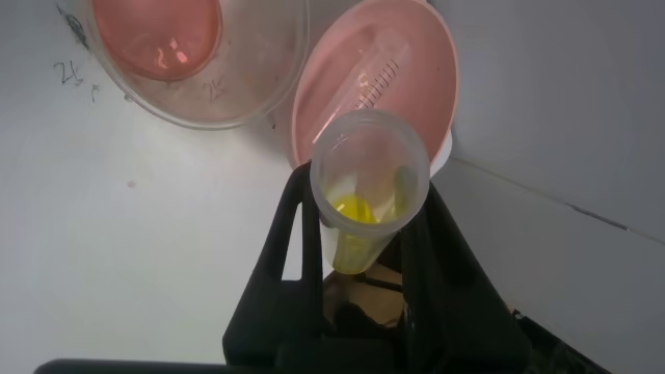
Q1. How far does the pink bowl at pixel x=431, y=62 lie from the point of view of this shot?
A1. Around 26.1 centimetres.

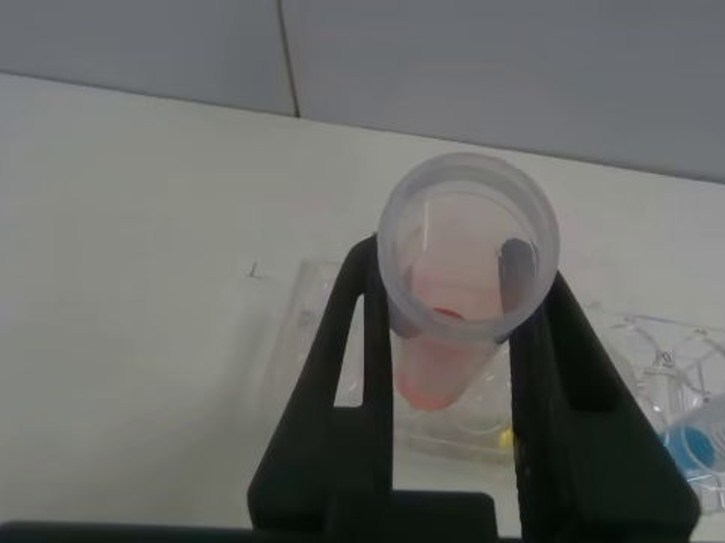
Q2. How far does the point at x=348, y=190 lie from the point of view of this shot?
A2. Around 38.0 centimetres.

